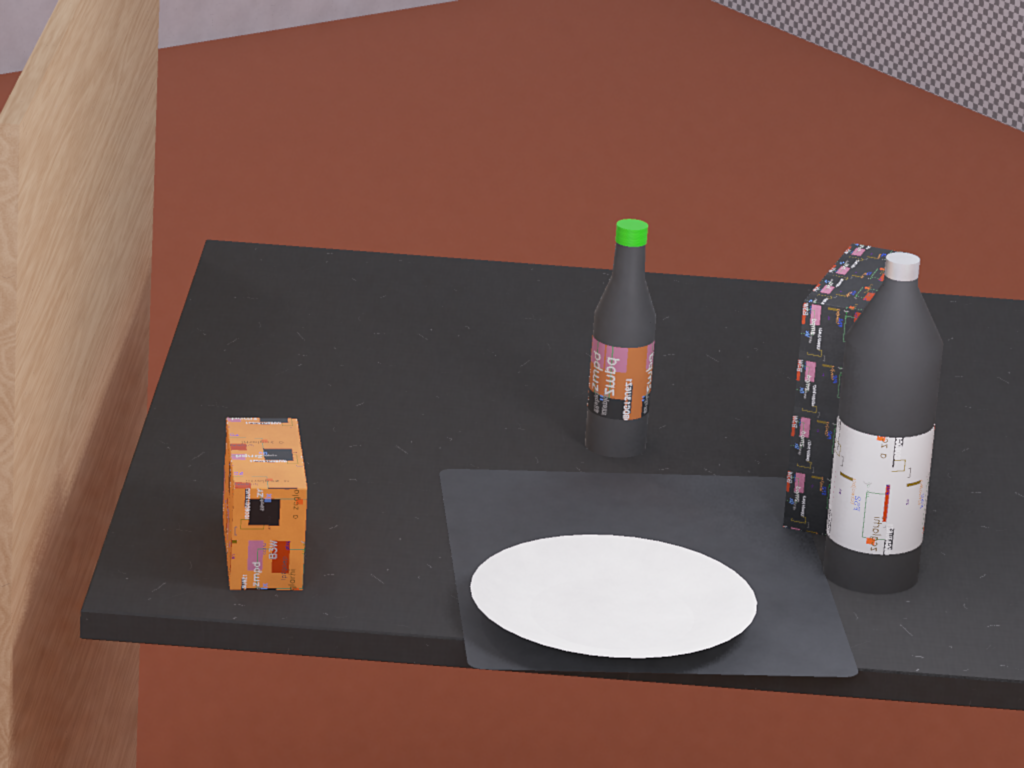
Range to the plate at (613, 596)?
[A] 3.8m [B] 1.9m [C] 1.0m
[A] 3.8m
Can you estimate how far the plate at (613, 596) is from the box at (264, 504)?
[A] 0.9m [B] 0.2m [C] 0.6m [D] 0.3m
[D] 0.3m
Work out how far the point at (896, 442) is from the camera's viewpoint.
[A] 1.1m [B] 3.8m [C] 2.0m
[B] 3.8m
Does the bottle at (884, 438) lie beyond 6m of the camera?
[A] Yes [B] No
[B] No
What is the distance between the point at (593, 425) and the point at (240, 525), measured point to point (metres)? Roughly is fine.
0.5m
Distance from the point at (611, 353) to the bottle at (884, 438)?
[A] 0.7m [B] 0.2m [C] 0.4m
[C] 0.4m
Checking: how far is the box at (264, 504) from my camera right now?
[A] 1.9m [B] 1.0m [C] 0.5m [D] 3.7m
[D] 3.7m
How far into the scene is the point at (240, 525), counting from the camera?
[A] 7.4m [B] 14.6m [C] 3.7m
[C] 3.7m
